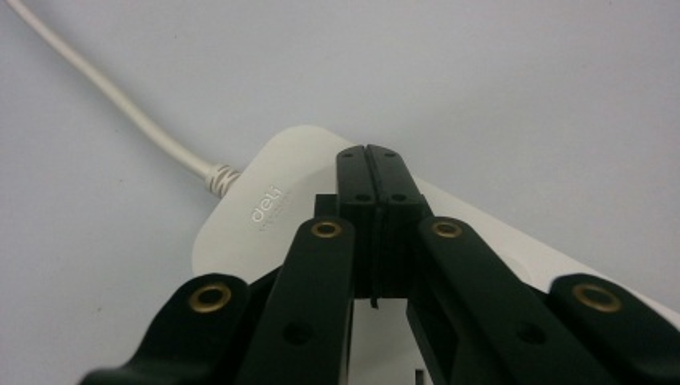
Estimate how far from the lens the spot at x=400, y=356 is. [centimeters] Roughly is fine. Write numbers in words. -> Nine centimetres.
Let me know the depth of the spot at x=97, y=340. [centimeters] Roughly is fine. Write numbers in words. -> Thirteen centimetres.
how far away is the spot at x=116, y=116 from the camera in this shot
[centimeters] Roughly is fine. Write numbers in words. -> Eighteen centimetres.
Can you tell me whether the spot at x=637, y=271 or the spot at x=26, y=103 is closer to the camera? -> The spot at x=637, y=271.
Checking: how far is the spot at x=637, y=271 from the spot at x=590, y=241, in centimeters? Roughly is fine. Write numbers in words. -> Two centimetres.
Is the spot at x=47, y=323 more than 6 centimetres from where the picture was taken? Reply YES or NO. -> YES.
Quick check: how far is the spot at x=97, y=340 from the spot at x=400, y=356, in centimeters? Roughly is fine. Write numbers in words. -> Twelve centimetres.
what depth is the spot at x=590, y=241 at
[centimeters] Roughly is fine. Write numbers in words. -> Fourteen centimetres.
